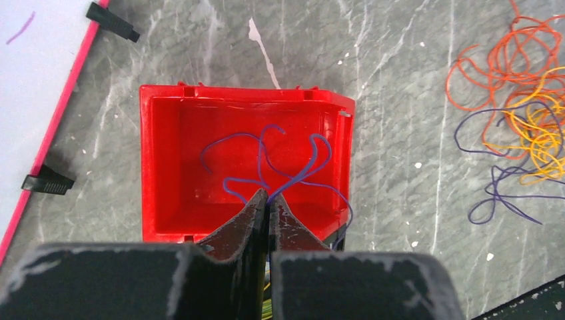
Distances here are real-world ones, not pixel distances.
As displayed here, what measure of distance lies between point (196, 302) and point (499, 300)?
0.47 meters

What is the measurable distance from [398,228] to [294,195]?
0.433 feet

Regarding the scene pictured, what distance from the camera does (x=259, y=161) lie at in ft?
0.98

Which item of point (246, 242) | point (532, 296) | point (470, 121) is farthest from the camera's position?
point (532, 296)

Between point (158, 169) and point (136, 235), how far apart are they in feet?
0.37

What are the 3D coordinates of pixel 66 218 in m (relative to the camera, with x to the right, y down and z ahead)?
(-0.214, 0.056, 0.283)

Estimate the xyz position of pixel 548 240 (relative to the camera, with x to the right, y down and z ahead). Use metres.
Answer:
(0.344, 0.101, 0.367)

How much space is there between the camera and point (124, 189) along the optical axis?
286 mm

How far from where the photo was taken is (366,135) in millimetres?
312

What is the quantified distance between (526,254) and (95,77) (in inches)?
21.14

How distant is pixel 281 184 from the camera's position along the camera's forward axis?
1.002 ft

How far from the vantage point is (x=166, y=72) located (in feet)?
0.91

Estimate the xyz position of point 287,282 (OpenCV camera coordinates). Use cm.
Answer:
(0.1, 1.3, 3.1)

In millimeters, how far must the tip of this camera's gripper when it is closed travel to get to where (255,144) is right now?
152

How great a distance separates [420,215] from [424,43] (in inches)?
7.57

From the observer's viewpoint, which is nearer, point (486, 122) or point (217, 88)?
point (217, 88)

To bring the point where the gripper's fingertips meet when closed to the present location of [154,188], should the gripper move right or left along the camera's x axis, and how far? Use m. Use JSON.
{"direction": "left", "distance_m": 0.089}

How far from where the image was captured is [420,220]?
337 millimetres

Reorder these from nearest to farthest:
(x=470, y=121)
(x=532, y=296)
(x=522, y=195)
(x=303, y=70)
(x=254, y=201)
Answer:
(x=254, y=201) → (x=303, y=70) → (x=470, y=121) → (x=522, y=195) → (x=532, y=296)

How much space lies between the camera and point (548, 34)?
0.32 metres

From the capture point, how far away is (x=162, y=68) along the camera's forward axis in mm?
275

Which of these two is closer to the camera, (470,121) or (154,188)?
(154,188)

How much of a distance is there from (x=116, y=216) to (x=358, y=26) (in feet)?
1.03

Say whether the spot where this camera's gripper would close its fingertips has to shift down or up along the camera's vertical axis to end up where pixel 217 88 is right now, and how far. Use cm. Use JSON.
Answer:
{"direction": "up", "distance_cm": 7.1}

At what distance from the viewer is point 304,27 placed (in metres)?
0.29

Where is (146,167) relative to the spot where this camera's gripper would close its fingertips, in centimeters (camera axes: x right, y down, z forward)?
(-9.3, -1.4, 6.1)

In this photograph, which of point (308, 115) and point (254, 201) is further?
point (308, 115)
